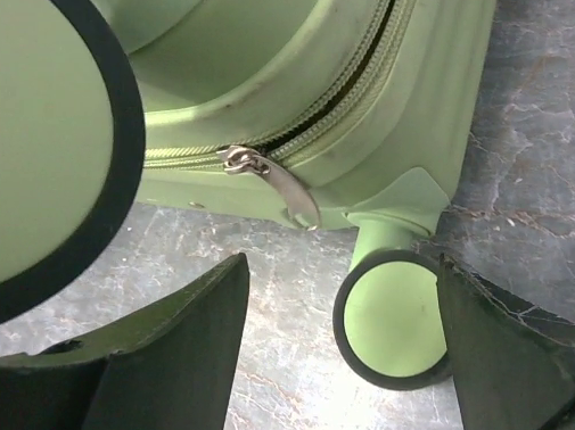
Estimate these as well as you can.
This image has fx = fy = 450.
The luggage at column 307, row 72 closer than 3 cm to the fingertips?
No
